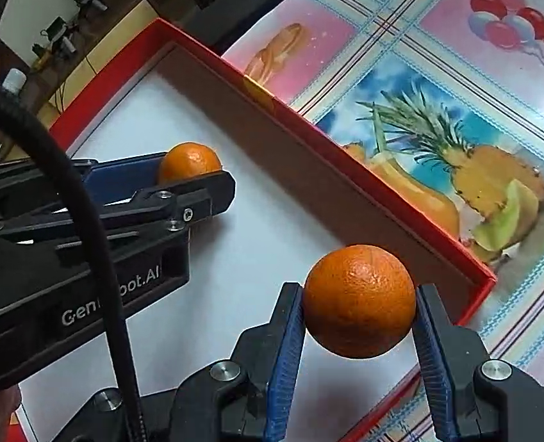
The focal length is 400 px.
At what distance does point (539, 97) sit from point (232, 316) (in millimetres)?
179

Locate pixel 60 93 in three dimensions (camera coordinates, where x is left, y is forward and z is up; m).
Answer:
(0.881, 1.380, 0.483)

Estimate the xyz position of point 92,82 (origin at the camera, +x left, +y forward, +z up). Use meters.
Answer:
(0.130, 0.246, 0.093)

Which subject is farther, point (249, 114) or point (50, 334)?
point (249, 114)

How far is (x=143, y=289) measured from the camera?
0.322 feet

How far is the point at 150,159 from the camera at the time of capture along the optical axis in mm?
185

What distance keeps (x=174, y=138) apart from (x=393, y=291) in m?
0.17

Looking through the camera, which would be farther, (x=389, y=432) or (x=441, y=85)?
(x=441, y=85)

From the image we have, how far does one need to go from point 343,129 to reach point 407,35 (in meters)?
0.06

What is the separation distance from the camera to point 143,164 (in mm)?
182

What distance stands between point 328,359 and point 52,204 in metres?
0.14

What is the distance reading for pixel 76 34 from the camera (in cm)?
146.9

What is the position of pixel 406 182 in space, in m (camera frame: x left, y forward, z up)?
(-0.060, 0.169, 0.017)

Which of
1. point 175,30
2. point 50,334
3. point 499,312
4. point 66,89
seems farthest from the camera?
point 66,89

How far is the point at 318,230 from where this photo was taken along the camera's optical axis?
171mm

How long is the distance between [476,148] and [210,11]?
235 millimetres

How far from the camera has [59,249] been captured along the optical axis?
0.299ft

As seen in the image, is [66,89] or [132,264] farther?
[66,89]

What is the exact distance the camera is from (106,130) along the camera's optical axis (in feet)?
0.86

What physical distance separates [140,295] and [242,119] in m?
0.14

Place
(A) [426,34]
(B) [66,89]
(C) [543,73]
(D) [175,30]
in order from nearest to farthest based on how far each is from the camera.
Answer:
(C) [543,73] < (A) [426,34] < (D) [175,30] < (B) [66,89]

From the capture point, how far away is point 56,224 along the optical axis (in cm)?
10.5

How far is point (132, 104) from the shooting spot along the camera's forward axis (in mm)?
258
